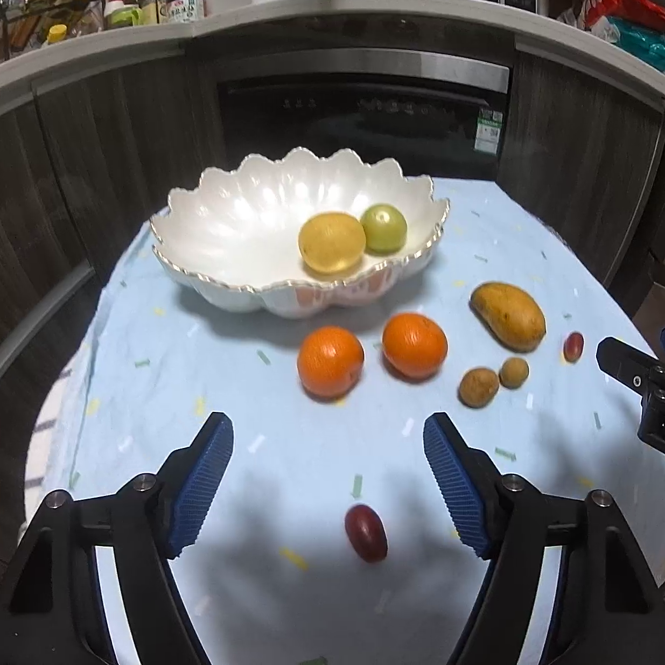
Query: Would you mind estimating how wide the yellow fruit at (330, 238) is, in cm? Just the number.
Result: 5.7
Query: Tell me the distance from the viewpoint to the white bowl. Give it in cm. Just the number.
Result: 34.4
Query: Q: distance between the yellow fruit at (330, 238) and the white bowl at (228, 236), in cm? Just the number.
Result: 14.0
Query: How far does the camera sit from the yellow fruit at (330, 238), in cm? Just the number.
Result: 26.4
